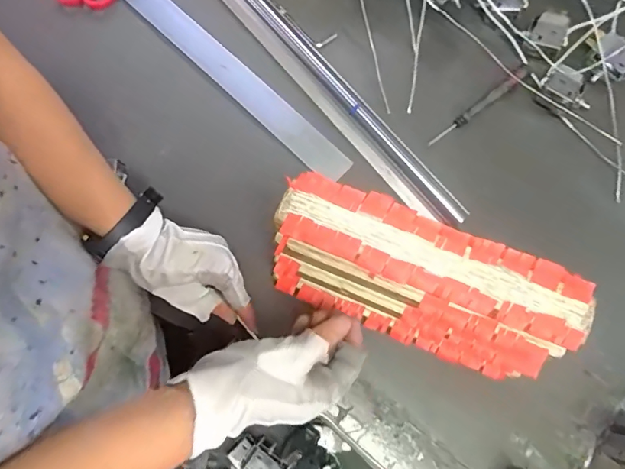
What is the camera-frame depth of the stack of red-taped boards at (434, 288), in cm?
39.9
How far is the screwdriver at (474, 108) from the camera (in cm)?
51.5
